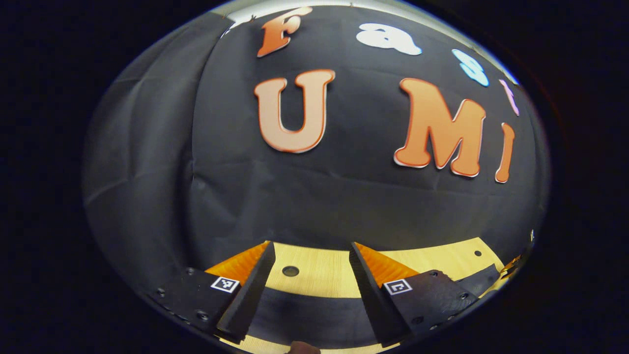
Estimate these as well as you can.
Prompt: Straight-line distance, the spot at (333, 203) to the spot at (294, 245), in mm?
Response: 292 millimeters

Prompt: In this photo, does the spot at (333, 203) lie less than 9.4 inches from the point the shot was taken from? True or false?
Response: false

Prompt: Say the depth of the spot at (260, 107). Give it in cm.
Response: 43.2 centimeters

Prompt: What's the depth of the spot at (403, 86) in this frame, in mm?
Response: 305 millimeters

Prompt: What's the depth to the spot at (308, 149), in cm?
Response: 43.8 centimeters

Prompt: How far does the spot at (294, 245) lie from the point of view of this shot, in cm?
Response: 60.4 centimeters

